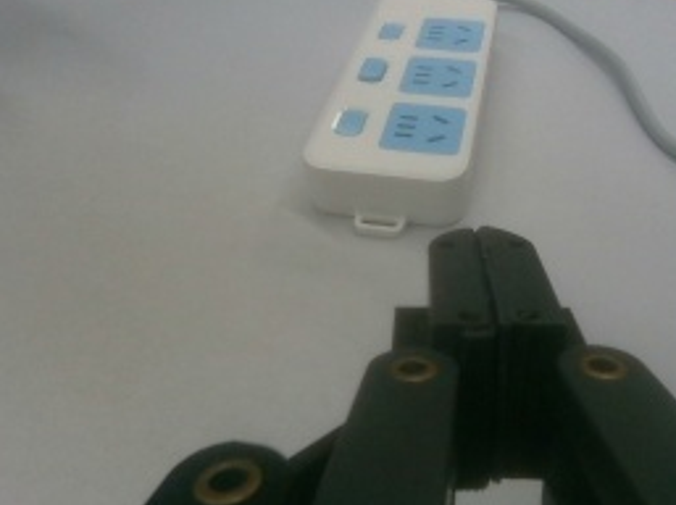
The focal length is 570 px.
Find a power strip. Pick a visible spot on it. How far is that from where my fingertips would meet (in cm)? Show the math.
Where the fingertips would meet: at (470, 270), depth ≈ 11.2 cm
Power strip: at (393, 138), depth ≈ 24.9 cm
Ahead = object depth - fingertip depth = 24.9 - 11.2 = 13.7 cm
Right of the fingertips ≈ -2.3 cm
Down from the fingertips ≈ -4.9 cm
Straight-line distance = √(ahead² + right² + down²) = √(13.7² + (-2.3)² + (-4.9)²) = 14.7 cm
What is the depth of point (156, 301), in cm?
22.7
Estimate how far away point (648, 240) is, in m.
0.247
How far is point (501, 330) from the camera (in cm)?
8.1
